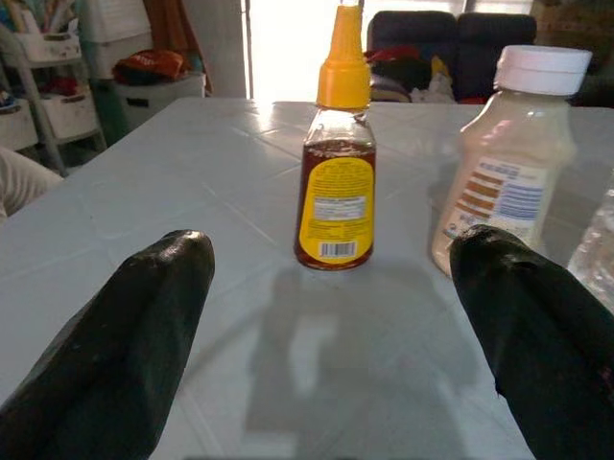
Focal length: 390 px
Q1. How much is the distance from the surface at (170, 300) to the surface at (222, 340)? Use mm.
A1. Approximately 155 mm.

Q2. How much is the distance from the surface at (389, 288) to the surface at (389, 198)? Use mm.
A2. Approximately 136 mm.

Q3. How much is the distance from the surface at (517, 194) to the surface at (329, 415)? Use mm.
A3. Approximately 156 mm.

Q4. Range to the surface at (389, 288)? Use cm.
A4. 26.0 cm or so.

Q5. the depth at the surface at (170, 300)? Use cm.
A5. Maybe 7.4 cm.

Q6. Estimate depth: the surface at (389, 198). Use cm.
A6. Roughly 37.5 cm.

